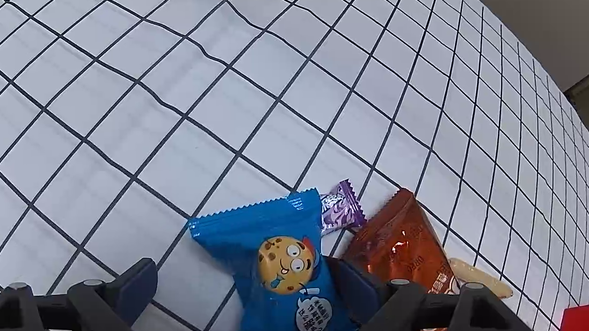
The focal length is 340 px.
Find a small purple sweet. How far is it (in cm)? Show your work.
Location: (340, 205)
Edges: (333, 187), (343, 227)
Size in pixels = sqrt((343 - 333)^2 + (227 - 187)^2) = 41 px
Actual size: about 2.4 cm
Distance from the camera = focal length * actual size / size in pixels = 340 * 2.4 / 41 = 19.9 cm
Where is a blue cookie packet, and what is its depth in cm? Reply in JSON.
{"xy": [294, 315], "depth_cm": 13.5}
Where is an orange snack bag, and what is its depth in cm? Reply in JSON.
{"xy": [398, 243], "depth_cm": 15.9}
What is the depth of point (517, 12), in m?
0.73
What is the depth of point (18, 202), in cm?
15.3
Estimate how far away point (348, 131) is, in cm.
21.4
